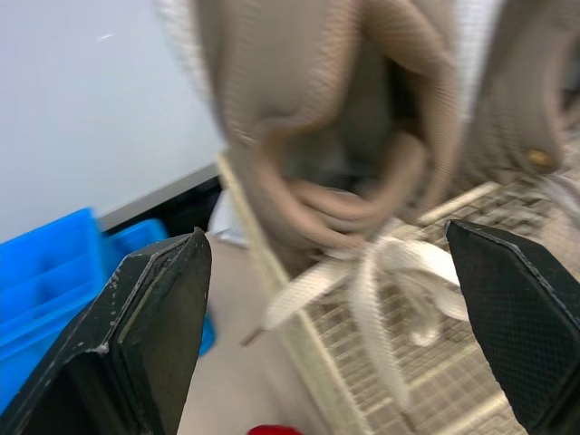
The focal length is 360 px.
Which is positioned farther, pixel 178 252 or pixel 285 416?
pixel 285 416

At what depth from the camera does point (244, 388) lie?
1.162 feet

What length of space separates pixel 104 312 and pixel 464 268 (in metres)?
0.08

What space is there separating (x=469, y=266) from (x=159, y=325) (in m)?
0.07

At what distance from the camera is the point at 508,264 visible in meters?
0.07

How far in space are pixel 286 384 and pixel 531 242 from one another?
1.046 ft

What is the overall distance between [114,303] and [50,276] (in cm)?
44.6

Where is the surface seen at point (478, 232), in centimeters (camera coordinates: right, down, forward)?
(4.5, 0.4, 8.6)

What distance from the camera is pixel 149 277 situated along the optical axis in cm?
6.8

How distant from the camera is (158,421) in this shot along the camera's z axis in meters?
0.06

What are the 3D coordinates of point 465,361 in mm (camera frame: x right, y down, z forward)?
(154, 129, 315)

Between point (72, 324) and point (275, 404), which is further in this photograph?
point (275, 404)

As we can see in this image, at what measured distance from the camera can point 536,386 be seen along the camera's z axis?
0.06m

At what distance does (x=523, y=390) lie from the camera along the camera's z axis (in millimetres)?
68

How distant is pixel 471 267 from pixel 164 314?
0.07 meters

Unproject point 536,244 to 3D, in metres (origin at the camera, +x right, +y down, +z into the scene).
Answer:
(0.051, 0.006, 0.075)

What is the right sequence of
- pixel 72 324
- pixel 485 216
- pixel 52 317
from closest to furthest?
pixel 72 324
pixel 485 216
pixel 52 317

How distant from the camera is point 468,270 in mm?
90

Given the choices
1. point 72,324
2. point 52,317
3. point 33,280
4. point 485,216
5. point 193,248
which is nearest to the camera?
point 72,324

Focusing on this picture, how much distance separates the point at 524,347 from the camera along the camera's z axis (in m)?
0.07

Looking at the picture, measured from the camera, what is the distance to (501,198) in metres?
0.21

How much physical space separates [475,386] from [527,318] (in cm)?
28.3
